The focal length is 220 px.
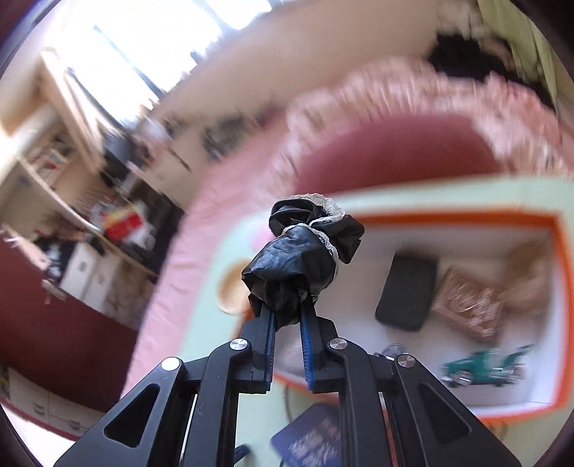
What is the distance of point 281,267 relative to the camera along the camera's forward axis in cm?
9.6

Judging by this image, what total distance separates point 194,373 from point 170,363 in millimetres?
10

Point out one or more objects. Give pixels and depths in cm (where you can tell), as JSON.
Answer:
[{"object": "orange box", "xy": [430, 217], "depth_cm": 14.3}, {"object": "brown packet", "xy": [470, 305]}, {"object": "black case", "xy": [407, 293]}, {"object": "green toy car", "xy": [488, 366]}]

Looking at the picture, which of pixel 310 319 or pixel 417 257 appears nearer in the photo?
pixel 310 319

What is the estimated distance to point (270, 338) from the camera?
84mm

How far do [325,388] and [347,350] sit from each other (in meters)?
0.016

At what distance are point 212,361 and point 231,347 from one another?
0.010 meters

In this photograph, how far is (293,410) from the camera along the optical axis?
0.211 m

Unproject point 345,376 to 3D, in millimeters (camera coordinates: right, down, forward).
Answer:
(19, 42, 61)

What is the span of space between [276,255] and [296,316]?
1.24 inches

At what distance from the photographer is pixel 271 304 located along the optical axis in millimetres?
99

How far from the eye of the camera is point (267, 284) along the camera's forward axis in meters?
0.098

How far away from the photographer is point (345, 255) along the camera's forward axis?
12.0 cm

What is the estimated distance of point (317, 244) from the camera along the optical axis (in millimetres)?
106

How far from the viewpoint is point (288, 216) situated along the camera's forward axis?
0.442 feet

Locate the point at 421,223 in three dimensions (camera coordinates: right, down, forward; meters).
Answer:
(0.109, -0.017, 0.154)

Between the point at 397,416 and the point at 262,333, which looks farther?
the point at 262,333

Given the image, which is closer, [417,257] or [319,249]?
[319,249]
